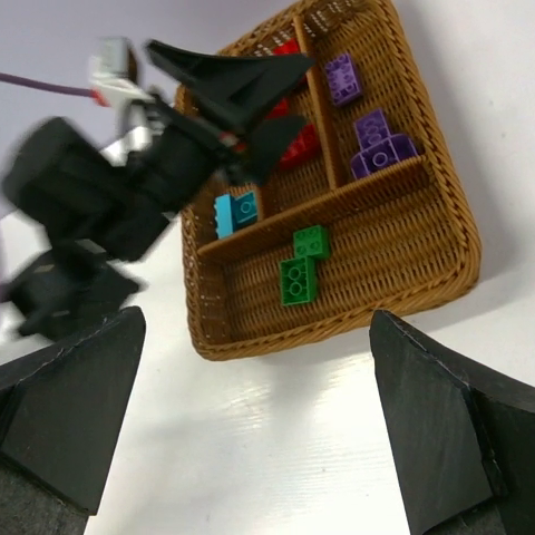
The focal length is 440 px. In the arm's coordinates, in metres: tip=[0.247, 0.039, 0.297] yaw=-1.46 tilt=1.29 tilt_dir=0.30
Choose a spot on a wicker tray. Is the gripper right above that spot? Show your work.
Wicker tray: pixel (404, 240)
Where the gripper would land: (448, 386)
Gap right in the image ≈ -0.021 m
Gap up in the image ≈ 0.136 m
Image right, in the arm's axes = (cos(yaw), sin(yaw)) = (cos(-1.46), sin(-1.46)) = (0.111, -0.994)
Image up, in the arm's axes = (-sin(yaw), cos(yaw)) = (0.994, 0.111)
Move = gap right · image right + gap up · image up = -0.021 · (0.111, -0.994) + 0.136 · (0.994, 0.111) = (0.133, 0.036) m
Target = tip + move = (0.247, 0.039) + (0.133, 0.036) = (0.380, 0.075) m
Length of the move = √(0.133² + 0.036²) = 0.138 m
Lined up (within 0.02 m)? 0.138 ≥ 0.02, so no
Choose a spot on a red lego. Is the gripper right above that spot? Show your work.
Red lego: pixel (304, 147)
Where the gripper would land: (448, 386)
Gap right in the image ≈ -0.114 m
Gap up in the image ≈ 0.264 m
Image right, in the arm's axes = (cos(yaw), sin(yaw)) = (cos(-1.46), sin(-1.46)) = (0.111, -0.994)
Image up, in the arm's axes = (-sin(yaw), cos(yaw)) = (0.994, 0.111)
Move = gap right · image right + gap up · image up = -0.114 · (0.111, -0.994) + 0.264 · (0.994, 0.111) = (0.250, 0.143) m
Target = tip + move = (0.247, 0.039) + (0.250, 0.143) = (0.497, 0.182) m
Length of the move = √(0.250² + 0.143²) = 0.288 m
Lined up (within 0.02 m)? 0.288 ≥ 0.02, so no
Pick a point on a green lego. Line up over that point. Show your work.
Green lego: pixel (298, 272)
Where the gripper would land: (448, 386)
Gap right in the image ≈ -0.130 m
Gap up in the image ≈ 0.119 m
Image right, in the arm's axes = (cos(yaw), sin(yaw)) = (cos(-1.46), sin(-1.46)) = (0.111, -0.994)
Image up, in the arm's axes = (-sin(yaw), cos(yaw)) = (0.994, 0.111)
Move = gap right · image right + gap up · image up = -0.130 · (0.111, -0.994) + 0.119 · (0.994, 0.111) = (0.104, 0.142) m
Target = tip + move = (0.247, 0.039) + (0.104, 0.142) = (0.351, 0.181) m
Length of the move = √(0.104² + 0.142²) = 0.176 m
Lined up before the move (within 0.02 m)? 0.176 ≥ 0.02, so no
